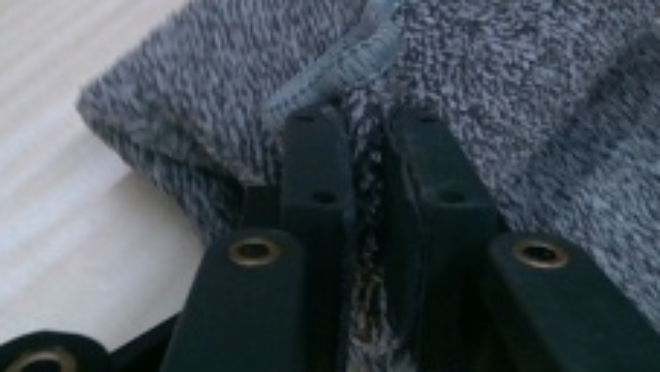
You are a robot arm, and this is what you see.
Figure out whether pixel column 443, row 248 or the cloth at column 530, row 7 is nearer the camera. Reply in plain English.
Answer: Of the cloth at column 530, row 7 and pixel column 443, row 248, the one in front from the camera's view is pixel column 443, row 248.
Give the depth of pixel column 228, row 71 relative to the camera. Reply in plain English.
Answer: Along the camera's viewing axis, pixel column 228, row 71 is 141 millimetres out.
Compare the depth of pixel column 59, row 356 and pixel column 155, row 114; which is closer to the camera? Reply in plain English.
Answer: Of pixel column 59, row 356 and pixel column 155, row 114, the lower depth value goes to pixel column 59, row 356.
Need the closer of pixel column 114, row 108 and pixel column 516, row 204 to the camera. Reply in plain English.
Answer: Of the two, pixel column 114, row 108 and pixel column 516, row 204, the one nearest the camera is pixel column 114, row 108.
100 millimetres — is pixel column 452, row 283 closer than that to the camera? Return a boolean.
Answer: true
